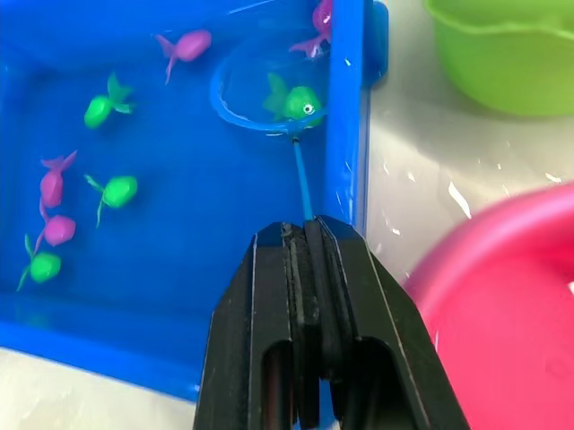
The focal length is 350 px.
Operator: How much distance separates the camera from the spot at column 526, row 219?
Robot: Around 114 mm.
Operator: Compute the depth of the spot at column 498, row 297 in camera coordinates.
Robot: Around 143 mm.
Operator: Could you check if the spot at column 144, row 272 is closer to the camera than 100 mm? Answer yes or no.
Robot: No.
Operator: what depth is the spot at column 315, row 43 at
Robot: Around 187 mm.
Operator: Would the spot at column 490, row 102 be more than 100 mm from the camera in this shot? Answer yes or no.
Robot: Yes.
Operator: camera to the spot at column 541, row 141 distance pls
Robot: Around 155 mm.
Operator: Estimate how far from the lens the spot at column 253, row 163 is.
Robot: Around 189 mm.
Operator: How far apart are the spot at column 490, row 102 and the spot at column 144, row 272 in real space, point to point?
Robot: Around 202 mm.
